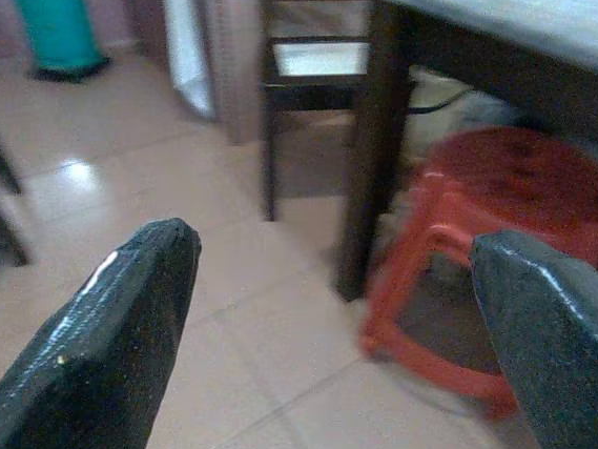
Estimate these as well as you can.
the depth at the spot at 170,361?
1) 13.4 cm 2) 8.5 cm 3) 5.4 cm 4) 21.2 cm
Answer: 2) 8.5 cm
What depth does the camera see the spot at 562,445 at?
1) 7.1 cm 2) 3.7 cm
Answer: 1) 7.1 cm
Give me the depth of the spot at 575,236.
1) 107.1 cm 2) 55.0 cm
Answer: 2) 55.0 cm
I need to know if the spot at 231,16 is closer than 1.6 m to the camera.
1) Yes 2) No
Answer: 1) Yes
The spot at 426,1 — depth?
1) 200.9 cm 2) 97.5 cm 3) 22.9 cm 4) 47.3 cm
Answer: 4) 47.3 cm
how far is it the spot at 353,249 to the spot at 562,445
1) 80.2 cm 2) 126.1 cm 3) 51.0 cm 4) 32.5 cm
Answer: 1) 80.2 cm
